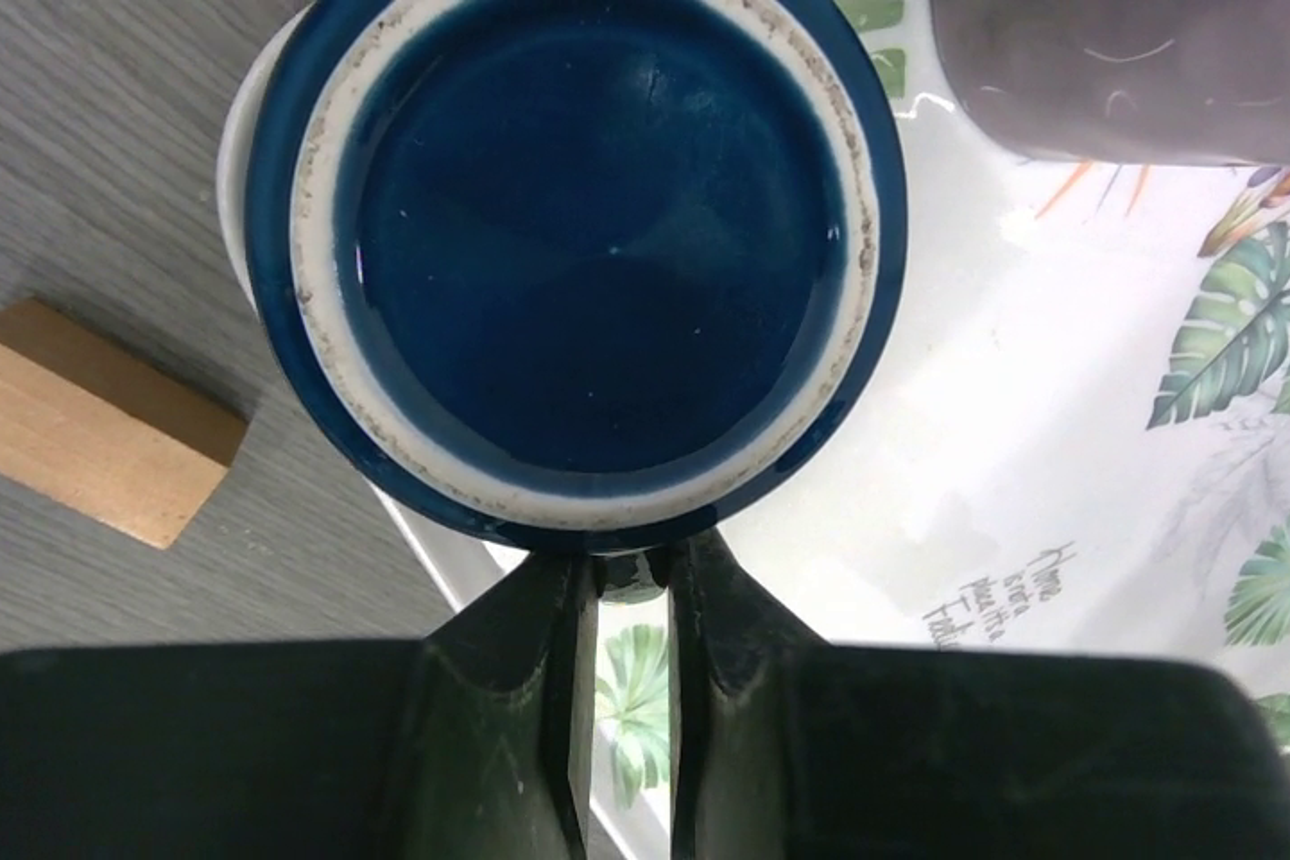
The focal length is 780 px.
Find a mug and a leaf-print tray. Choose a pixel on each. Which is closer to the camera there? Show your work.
Mug: pixel (563, 196), depth ≈ 9.3 cm
Leaf-print tray: pixel (1100, 482), depth ≈ 25.2 cm
Depths: 9.3 < 25.2
Closer: mug
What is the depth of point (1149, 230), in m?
0.217
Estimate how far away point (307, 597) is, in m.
0.203
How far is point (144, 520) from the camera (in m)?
0.160
